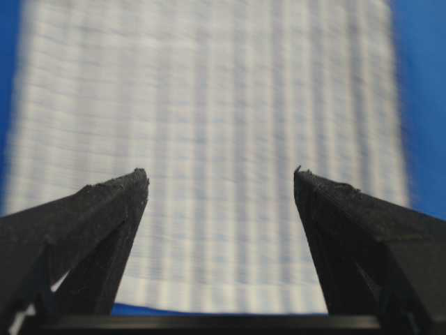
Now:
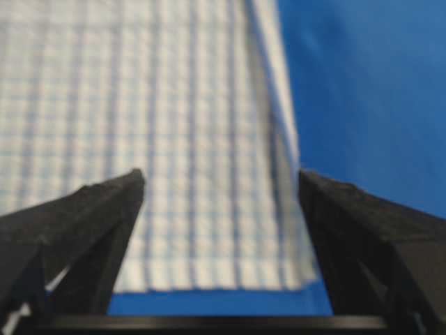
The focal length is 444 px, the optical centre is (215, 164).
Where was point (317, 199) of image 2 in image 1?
on the gripper
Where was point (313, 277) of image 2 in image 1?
hidden
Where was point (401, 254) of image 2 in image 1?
on the gripper
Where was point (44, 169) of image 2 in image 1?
hidden
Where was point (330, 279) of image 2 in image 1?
on the gripper
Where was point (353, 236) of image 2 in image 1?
on the gripper
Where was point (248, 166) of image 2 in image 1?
hidden
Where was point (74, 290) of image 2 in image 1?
on the gripper
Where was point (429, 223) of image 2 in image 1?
on the gripper
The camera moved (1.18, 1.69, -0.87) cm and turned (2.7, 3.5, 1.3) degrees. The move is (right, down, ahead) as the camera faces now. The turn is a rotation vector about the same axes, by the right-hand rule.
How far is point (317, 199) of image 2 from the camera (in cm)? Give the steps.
In image 1: it moves with the camera, so can't triangulate
Depth ≈ 14.0 cm
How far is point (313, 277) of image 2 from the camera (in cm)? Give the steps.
In image 1: hidden, so can't triangulate
Depth ≈ 24.0 cm
